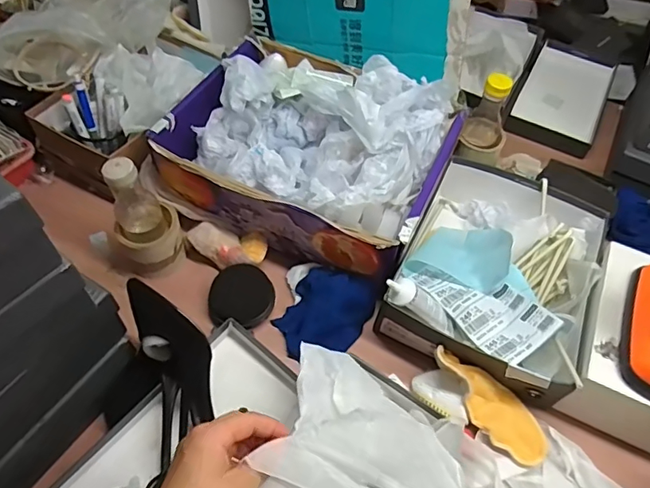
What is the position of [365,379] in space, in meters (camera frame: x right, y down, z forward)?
(0.048, 0.162, 0.589)

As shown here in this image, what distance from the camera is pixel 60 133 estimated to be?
0.811 m

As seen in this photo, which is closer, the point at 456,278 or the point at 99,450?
the point at 99,450

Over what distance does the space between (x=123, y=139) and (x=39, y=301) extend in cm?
42.6

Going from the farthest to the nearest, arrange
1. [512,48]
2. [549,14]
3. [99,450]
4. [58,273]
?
[549,14], [512,48], [99,450], [58,273]

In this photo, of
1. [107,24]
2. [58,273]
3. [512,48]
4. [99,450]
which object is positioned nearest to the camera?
[58,273]

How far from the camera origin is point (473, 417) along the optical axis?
631mm

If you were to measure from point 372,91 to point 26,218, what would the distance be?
0.482 meters

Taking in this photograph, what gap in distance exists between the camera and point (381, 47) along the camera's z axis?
79.3 centimetres

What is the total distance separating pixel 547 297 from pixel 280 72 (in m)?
0.562

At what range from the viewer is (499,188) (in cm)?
81.7

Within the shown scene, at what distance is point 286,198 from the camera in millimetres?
693

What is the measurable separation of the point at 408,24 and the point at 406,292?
417mm

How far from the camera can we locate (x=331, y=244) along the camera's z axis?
685 mm

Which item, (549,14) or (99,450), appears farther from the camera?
(549,14)

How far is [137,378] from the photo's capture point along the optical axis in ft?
2.158

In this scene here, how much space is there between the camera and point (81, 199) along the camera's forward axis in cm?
87.3

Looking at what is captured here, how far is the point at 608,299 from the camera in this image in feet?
2.094

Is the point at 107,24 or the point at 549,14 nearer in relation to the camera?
the point at 107,24

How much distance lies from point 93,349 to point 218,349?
6.40 inches

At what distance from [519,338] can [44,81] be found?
834 mm

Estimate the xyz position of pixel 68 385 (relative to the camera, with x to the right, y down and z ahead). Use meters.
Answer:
(-0.284, 0.156, 0.545)

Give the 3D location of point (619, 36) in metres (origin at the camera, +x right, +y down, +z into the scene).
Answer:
(1.280, -0.902, 2.146)
